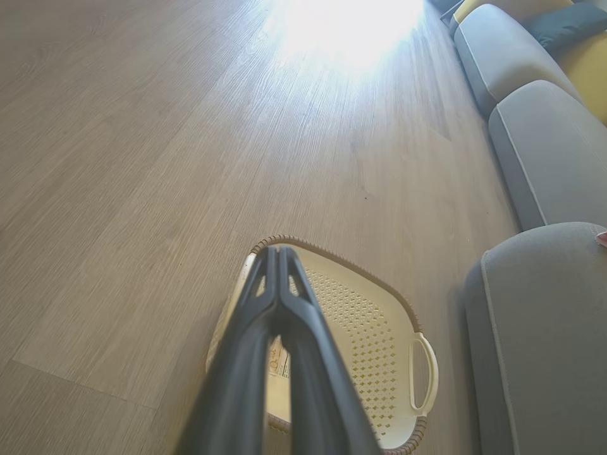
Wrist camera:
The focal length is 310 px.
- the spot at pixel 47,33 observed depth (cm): 59.2
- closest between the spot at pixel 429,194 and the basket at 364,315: basket at 364,315
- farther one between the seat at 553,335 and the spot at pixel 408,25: spot at pixel 408,25
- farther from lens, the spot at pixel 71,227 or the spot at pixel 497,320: spot at pixel 497,320
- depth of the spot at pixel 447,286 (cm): 83.5
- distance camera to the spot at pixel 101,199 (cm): 49.2
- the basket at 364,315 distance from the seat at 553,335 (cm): 32.8
